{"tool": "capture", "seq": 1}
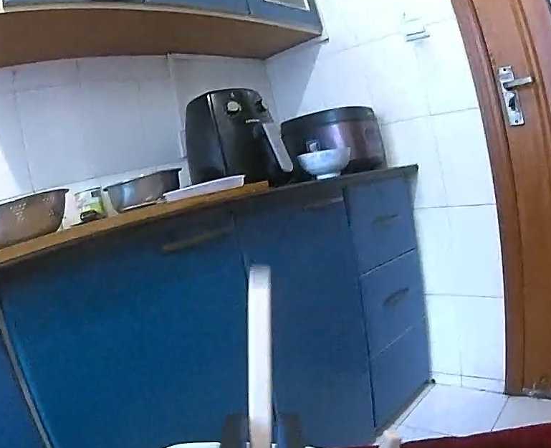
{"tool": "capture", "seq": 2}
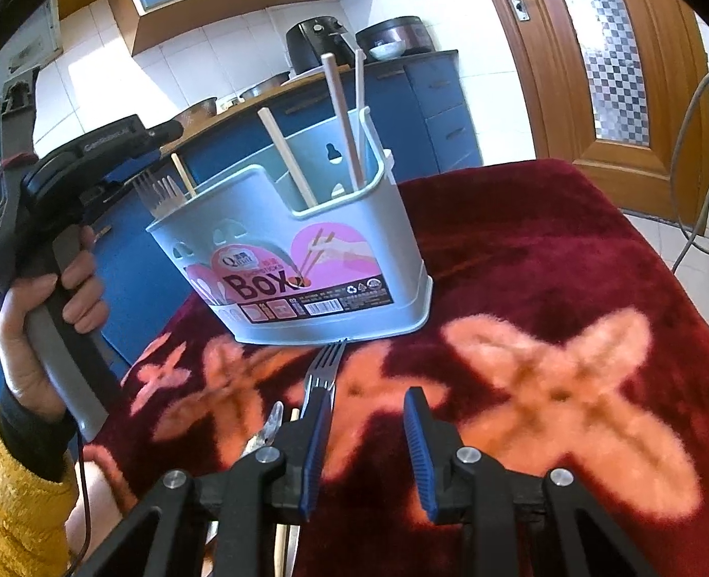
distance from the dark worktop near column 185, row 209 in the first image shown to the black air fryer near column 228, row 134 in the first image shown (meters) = 0.44
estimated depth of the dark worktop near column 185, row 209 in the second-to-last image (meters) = 0.75
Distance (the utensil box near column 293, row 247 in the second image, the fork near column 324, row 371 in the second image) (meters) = 0.08
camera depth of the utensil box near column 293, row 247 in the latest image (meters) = 0.19
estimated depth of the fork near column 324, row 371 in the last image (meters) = 0.20
